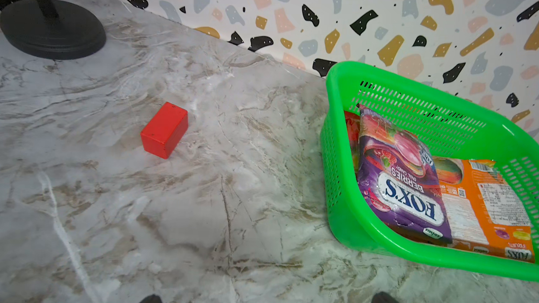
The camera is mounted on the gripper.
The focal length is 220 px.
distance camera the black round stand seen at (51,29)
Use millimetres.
282 millimetres
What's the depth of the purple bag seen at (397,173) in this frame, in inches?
9.6 inches
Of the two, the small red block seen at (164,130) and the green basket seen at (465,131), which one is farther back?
the green basket
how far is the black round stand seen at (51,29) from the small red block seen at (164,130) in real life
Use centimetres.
21.7 centimetres
